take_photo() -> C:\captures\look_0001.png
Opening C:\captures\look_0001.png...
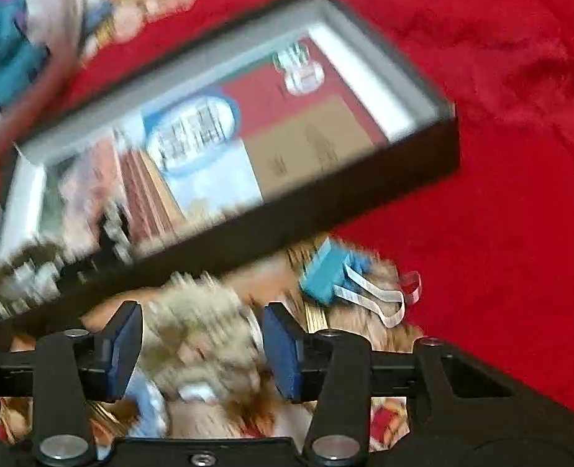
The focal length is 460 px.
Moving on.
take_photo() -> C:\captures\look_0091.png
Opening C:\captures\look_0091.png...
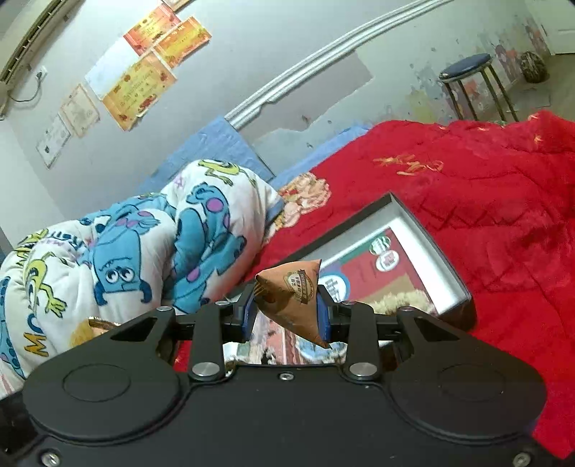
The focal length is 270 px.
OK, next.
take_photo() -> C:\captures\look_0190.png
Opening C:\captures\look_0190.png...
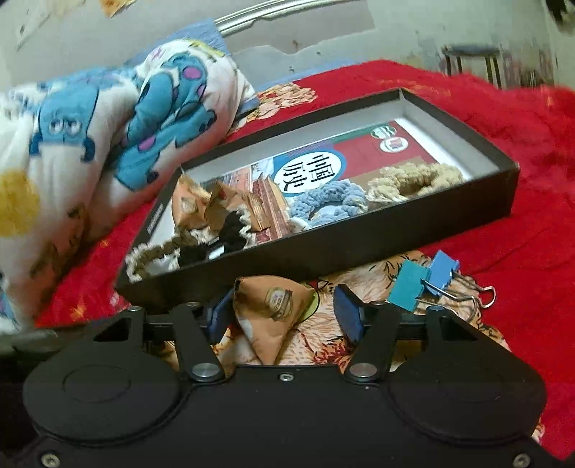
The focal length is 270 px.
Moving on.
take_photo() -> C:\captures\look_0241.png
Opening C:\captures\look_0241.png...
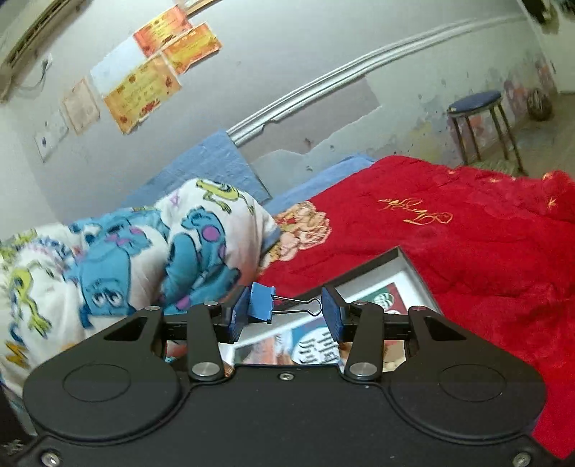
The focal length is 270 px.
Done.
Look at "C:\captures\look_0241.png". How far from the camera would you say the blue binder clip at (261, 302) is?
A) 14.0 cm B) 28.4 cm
A)
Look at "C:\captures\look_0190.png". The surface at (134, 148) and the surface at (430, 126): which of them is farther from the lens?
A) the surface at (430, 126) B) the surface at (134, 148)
B)
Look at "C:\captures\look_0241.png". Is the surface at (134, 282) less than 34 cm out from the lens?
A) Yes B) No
B)
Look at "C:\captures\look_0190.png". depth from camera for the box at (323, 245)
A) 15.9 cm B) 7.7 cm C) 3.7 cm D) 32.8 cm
A)
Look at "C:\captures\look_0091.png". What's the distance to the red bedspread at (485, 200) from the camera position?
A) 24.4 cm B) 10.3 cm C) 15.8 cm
A)
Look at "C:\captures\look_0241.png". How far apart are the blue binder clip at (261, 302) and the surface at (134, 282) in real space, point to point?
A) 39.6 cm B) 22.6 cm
A)
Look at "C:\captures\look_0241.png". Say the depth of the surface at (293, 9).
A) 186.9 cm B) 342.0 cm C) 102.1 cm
C)
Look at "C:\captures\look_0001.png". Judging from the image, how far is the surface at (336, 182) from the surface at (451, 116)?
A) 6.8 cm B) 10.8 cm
A)
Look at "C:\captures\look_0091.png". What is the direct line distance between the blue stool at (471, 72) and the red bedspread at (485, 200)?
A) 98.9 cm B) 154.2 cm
A)
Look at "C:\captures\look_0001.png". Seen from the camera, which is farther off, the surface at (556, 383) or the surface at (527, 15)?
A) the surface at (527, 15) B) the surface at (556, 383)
A)
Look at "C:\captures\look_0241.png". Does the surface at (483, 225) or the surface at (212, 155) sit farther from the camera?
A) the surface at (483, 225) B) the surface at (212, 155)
B)
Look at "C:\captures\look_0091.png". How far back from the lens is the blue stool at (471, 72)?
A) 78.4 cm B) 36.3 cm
A)
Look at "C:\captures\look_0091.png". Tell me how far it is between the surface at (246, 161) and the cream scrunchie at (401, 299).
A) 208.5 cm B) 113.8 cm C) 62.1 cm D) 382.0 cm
B)
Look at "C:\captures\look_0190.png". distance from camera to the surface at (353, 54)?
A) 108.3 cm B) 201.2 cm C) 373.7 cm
A)
